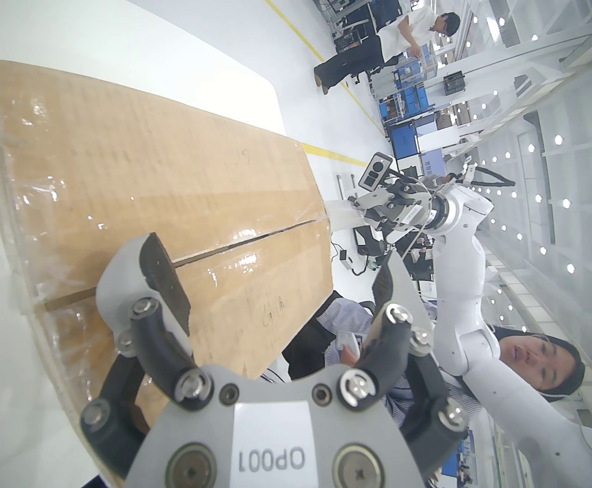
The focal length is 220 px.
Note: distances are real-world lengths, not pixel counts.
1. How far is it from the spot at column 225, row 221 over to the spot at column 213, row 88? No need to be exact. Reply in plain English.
About 39 cm, straight-line.
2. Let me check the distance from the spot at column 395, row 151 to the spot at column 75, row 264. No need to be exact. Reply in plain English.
Around 810 cm, point to point.
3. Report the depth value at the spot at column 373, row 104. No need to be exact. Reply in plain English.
The depth is 611 cm.
